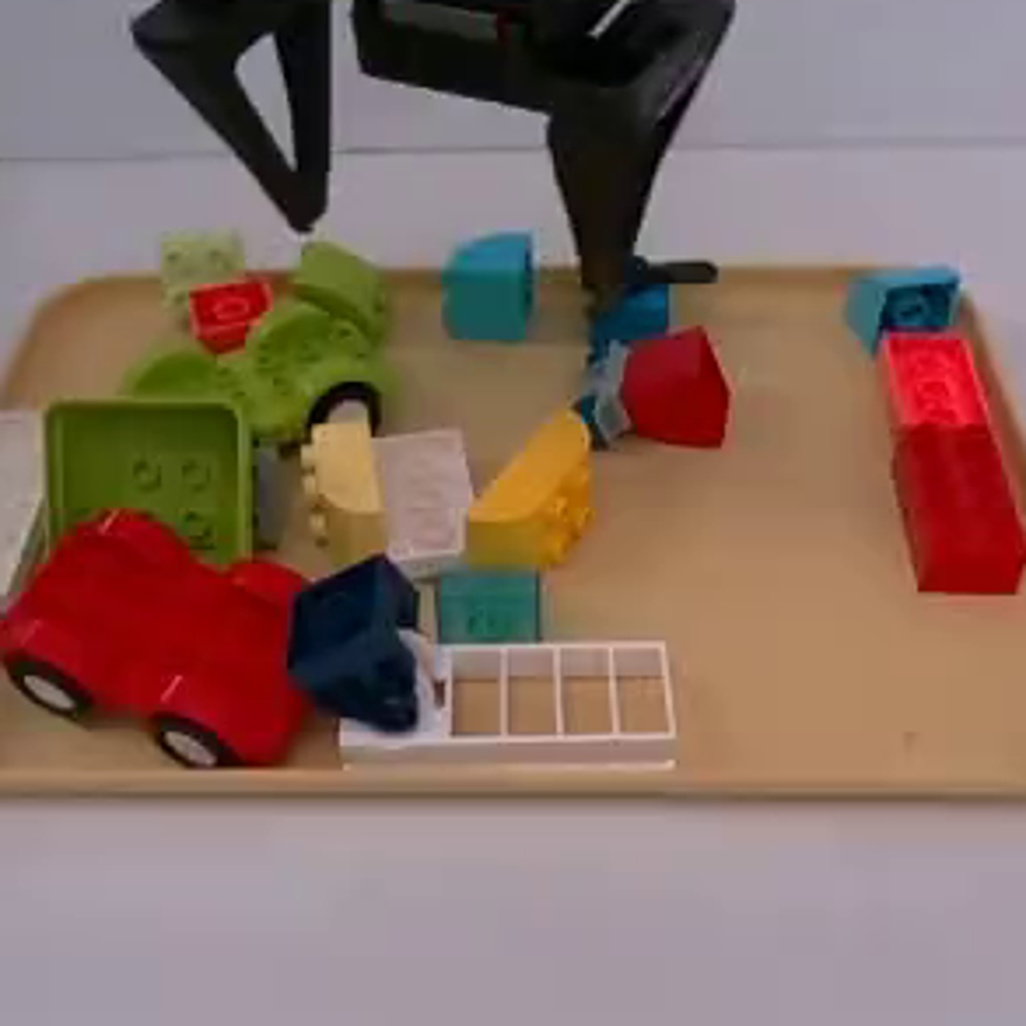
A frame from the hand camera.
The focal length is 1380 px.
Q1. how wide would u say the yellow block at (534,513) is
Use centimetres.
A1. 3.5 centimetres.

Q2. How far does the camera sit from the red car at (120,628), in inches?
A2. 15.6 inches.

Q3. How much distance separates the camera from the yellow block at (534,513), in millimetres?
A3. 435 millimetres.

